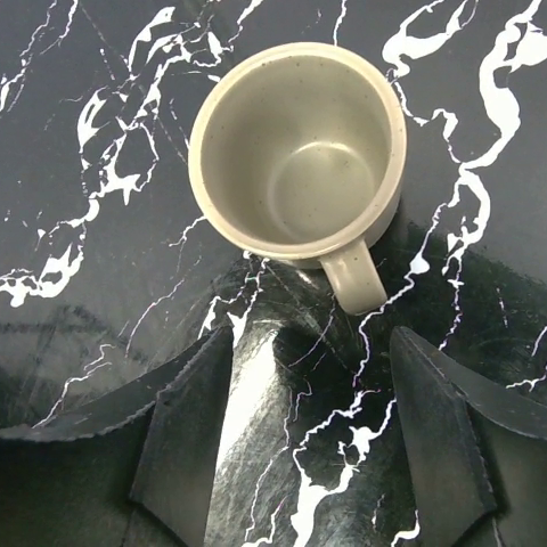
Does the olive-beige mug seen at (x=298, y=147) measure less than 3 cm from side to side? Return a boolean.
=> False
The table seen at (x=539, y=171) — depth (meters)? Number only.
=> 0.167
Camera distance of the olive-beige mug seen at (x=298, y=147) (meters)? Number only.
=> 0.174
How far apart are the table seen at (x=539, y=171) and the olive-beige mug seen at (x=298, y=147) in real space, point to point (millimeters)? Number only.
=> 92
